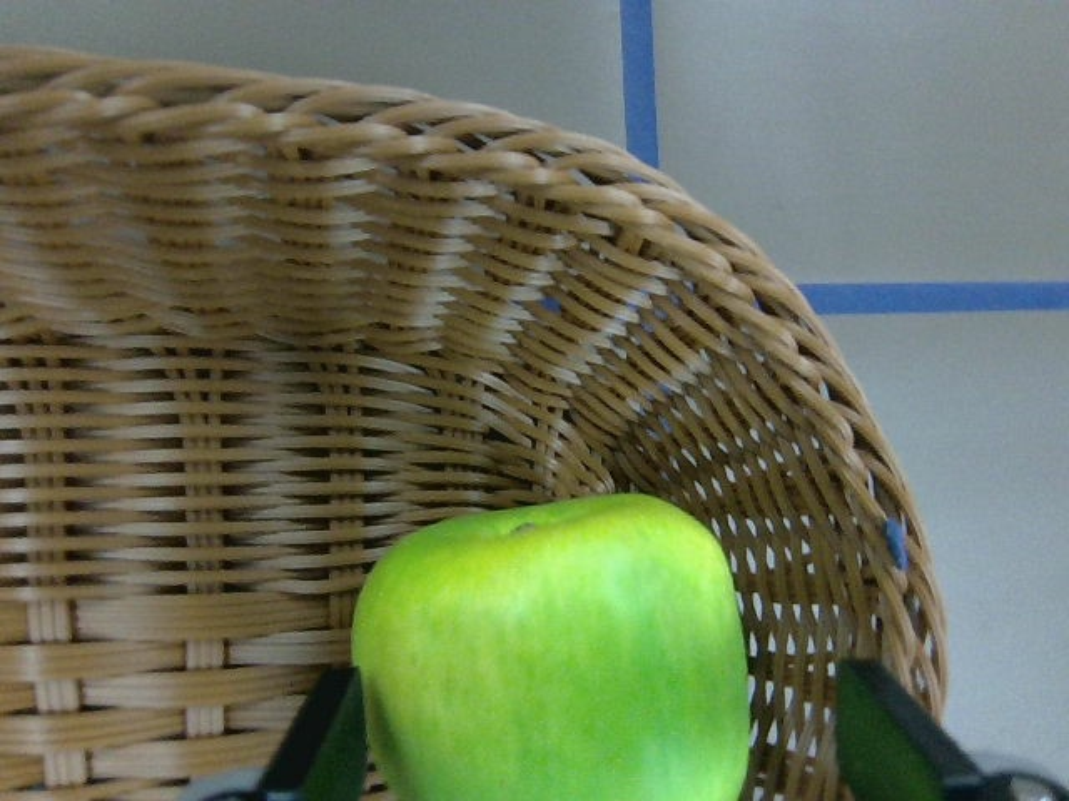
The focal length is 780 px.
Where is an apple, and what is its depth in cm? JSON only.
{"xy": [552, 649], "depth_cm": 14.9}
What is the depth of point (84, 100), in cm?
13.5
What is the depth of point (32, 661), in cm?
17.7
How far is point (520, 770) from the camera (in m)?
0.15
